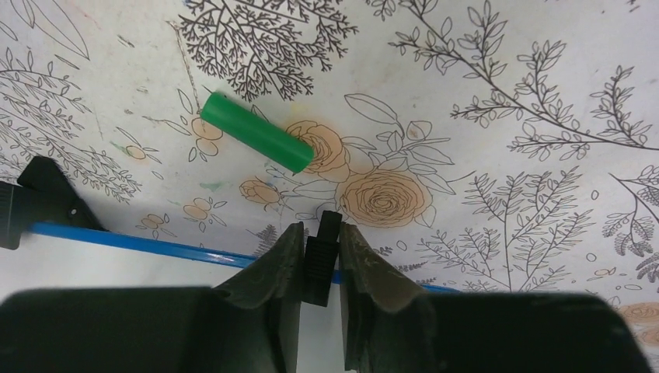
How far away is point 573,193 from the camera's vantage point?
132mm

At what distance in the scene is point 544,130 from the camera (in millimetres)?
114

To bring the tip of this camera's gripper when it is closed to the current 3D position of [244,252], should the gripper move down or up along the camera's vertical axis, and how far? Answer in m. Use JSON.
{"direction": "down", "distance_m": 0.019}

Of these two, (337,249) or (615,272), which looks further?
(615,272)

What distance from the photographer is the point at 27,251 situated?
174mm

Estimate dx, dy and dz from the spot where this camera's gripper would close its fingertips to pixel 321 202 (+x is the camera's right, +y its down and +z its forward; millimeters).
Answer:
(-2, -13, 8)

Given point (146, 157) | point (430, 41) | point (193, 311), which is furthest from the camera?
point (146, 157)

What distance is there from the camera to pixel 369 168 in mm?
137

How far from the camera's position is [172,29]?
0.105 m

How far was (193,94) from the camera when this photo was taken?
12.2 cm

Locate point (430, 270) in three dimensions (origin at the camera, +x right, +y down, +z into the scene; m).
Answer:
(0.056, 0.046, 0.188)

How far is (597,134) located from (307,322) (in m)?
0.157

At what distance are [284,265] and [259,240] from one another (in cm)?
10.0

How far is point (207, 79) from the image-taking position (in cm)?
11.7

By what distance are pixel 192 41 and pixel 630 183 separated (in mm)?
165

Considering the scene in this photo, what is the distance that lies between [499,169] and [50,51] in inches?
6.68

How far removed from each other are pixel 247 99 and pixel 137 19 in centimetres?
4.1

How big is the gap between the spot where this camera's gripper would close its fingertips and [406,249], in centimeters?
5.1

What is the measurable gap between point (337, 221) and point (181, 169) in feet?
0.250

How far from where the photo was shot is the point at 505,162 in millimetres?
126

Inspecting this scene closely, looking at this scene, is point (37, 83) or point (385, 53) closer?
point (385, 53)

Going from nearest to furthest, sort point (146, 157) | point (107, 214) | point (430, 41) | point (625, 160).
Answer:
point (430, 41)
point (625, 160)
point (146, 157)
point (107, 214)

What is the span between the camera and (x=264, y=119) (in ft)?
0.414

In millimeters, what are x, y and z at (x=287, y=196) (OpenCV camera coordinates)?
(-20, 3, 158)

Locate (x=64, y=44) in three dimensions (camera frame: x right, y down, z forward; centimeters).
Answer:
(-9.2, -5.0, 11.4)

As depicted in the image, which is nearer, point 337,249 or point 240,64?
point 240,64

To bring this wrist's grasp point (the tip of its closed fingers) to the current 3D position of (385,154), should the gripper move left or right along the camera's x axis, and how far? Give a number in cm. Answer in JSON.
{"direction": "right", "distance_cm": 2.3}
